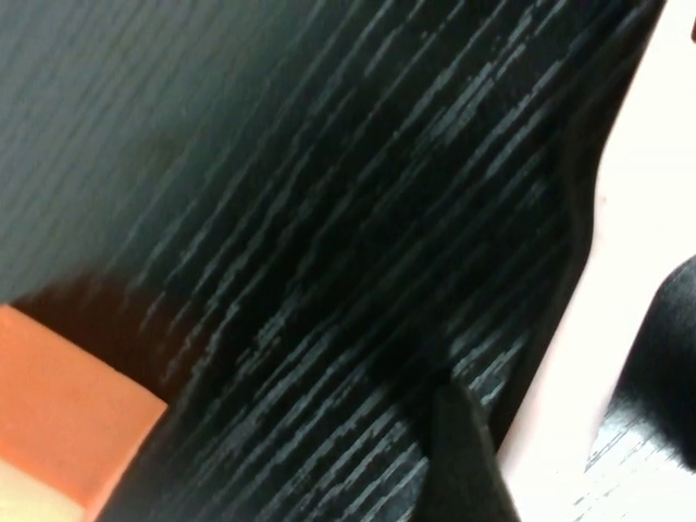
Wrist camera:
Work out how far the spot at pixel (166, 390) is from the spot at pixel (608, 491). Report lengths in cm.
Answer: 8.6 cm.
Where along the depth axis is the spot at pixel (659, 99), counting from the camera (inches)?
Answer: 4.4 in.
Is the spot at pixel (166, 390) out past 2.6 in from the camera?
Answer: Yep.
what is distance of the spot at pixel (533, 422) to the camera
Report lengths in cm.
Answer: 12.2 cm.
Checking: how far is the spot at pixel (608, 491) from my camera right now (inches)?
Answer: 4.9 in.
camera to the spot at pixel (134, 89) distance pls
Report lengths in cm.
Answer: 11.7 cm.
